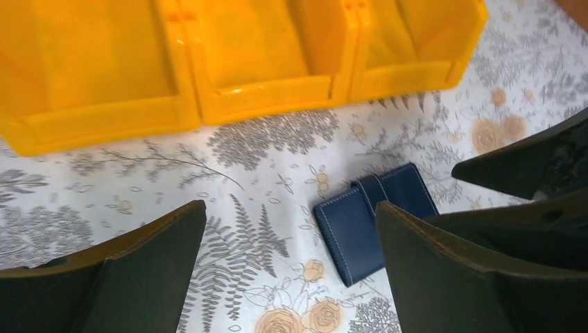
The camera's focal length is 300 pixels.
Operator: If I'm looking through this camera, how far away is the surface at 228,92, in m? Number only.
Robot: 0.216
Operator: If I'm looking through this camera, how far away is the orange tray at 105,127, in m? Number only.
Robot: 0.204
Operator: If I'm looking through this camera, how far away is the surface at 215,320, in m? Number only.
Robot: 0.232
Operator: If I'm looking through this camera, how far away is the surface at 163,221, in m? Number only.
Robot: 0.112
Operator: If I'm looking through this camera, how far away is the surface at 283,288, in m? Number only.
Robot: 0.248
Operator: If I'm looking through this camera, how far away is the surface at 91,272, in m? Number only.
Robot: 0.067
